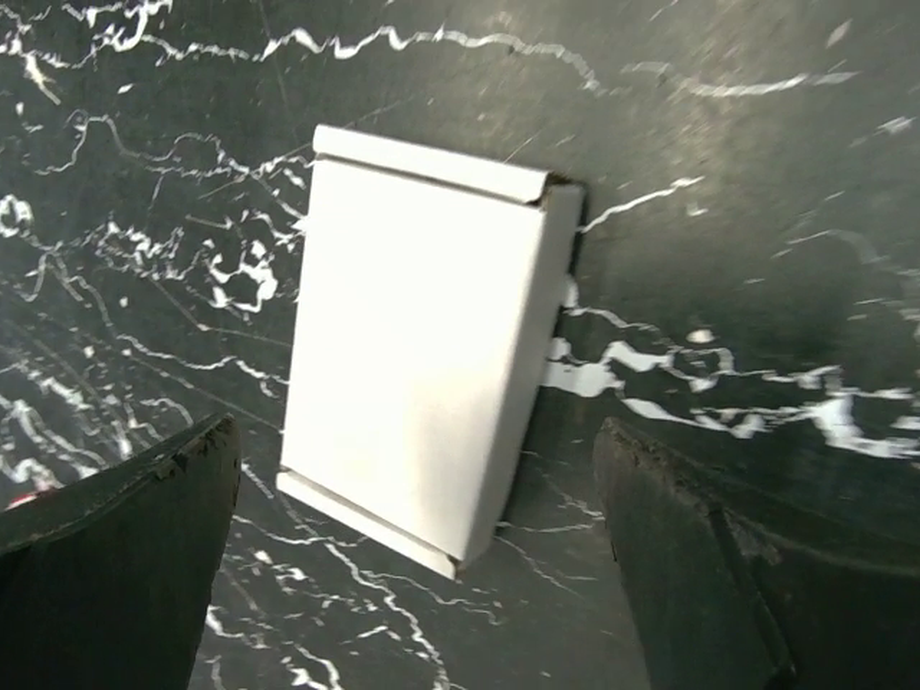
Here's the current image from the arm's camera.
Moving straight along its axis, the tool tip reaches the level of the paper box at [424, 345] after 4.1 centimeters.
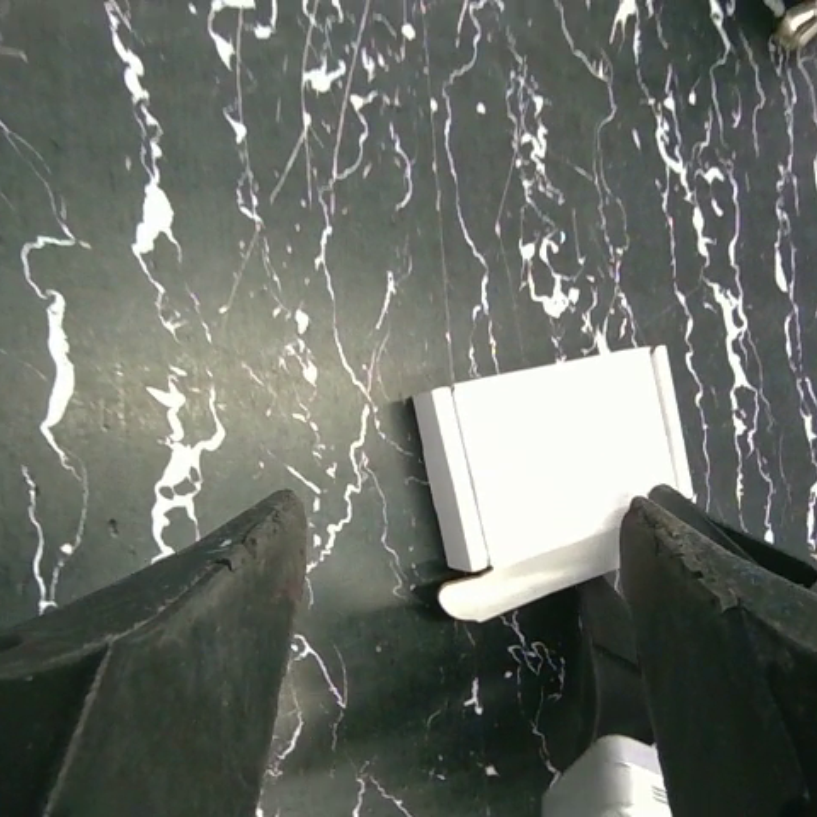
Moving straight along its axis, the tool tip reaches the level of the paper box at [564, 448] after 12.1 centimeters.
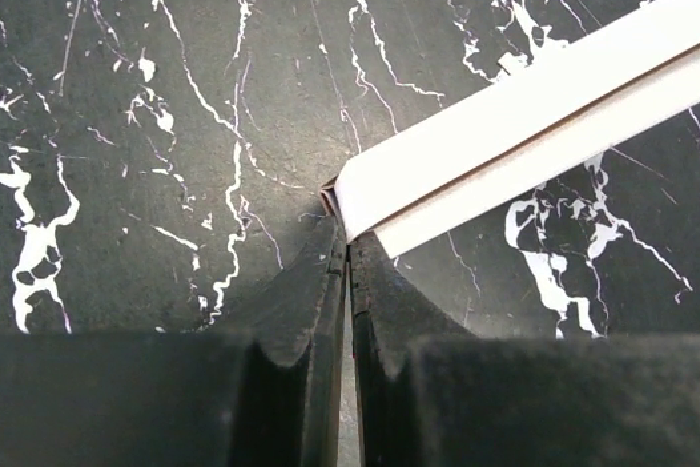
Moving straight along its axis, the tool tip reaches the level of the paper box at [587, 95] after 2.6 centimeters.
